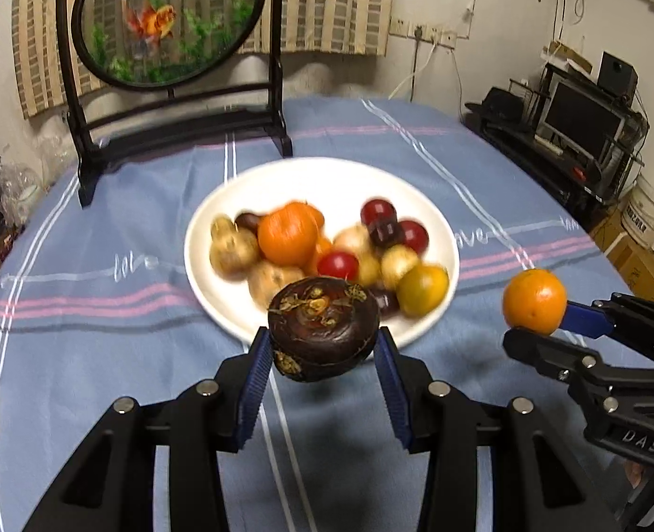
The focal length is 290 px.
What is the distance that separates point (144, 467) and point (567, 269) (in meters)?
0.43

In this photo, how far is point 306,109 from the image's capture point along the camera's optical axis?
1.798 feet

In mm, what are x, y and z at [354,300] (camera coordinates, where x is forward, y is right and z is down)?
(115, 11, 14)

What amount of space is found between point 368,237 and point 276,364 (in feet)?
0.52

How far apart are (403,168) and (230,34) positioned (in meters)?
0.34

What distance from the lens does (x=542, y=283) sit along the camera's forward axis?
4.46 inches

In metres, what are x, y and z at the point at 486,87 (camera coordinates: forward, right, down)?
(1.088, 0.802, -0.881)

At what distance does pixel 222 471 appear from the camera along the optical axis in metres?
0.15

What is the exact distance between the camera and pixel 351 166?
0.34 m

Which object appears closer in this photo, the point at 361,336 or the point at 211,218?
the point at 361,336

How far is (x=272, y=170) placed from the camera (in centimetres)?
32.8

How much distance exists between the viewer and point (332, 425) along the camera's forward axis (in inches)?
7.04

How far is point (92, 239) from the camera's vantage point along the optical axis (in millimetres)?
272

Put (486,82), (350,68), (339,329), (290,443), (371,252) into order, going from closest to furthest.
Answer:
(339,329) → (290,443) → (371,252) → (350,68) → (486,82)

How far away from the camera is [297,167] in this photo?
33.7 centimetres

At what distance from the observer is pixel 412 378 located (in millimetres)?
86

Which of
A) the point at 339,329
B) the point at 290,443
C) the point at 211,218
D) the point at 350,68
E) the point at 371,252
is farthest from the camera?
the point at 350,68

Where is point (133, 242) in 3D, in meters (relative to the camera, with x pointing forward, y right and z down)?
(0.263, -0.208, -0.024)

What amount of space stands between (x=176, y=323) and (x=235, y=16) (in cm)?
41.9

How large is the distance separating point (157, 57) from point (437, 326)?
499mm

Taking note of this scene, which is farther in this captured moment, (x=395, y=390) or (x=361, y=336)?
(x=361, y=336)

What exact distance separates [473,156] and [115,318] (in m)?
0.58

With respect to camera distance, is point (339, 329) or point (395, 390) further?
point (339, 329)
